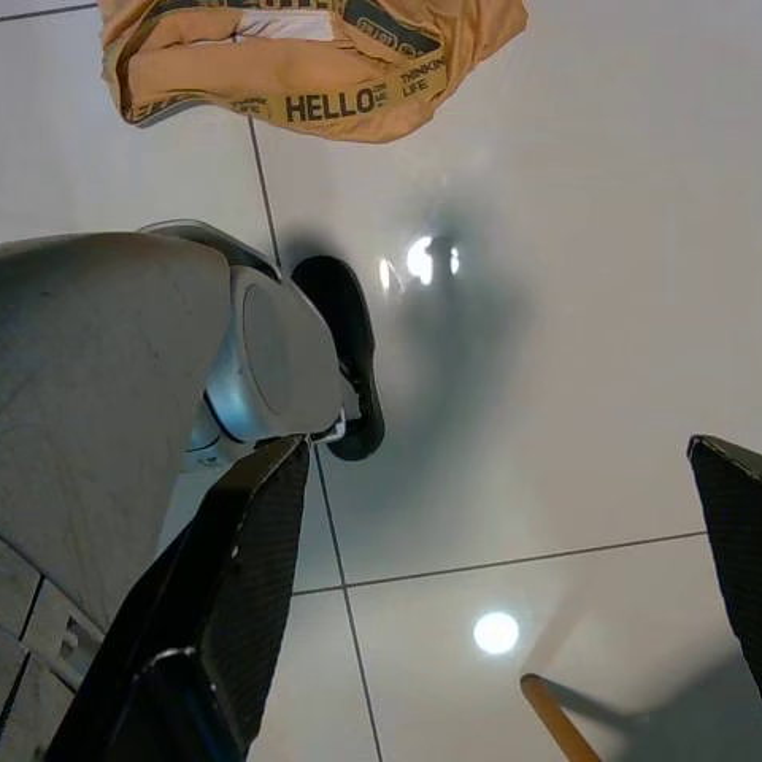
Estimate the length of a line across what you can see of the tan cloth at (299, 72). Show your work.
Physical size ≈ 31.4 cm
Opposite edges: (103, 72), (470, 72)
Size in pixels = 470 − 103 = 367 px
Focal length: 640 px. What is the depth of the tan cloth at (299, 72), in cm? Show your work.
Depth = focal length × physical size ÷ size in pixels = 640 × 31.4 ÷ 367 = 54.8 cm
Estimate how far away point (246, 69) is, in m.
0.549
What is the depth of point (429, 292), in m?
0.613
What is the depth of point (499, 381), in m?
0.636
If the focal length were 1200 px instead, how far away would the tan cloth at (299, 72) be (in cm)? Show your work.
Depth = focal length × physical size ÷ size in pixels = 1200 × 31.4 ÷ 367 = 102.7 cm
